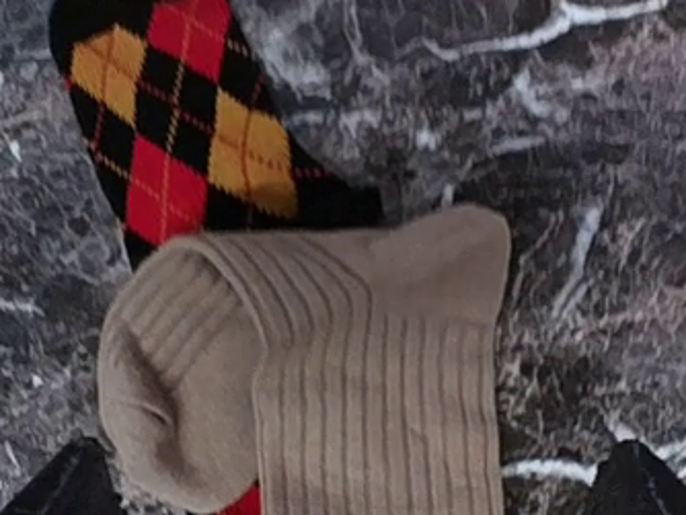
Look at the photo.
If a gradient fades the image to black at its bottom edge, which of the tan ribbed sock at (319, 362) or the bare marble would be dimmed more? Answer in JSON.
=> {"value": "the tan ribbed sock"}
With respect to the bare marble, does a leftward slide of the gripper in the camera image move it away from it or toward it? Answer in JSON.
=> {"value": "away from it"}
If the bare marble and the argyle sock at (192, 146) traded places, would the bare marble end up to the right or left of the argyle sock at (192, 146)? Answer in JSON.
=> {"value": "left"}
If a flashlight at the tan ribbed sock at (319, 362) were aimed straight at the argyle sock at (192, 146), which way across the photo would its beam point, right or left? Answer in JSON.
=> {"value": "left"}
